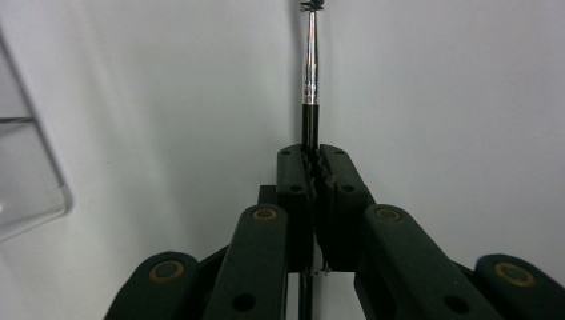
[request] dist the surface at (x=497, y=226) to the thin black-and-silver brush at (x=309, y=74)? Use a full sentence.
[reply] The vector from the surface at (x=497, y=226) to the thin black-and-silver brush at (x=309, y=74) has a length of 9.7 cm.
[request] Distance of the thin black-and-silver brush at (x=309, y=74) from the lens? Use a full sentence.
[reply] The depth at the thin black-and-silver brush at (x=309, y=74) is 10.9 cm.
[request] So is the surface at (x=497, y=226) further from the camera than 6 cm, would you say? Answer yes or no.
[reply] Yes.
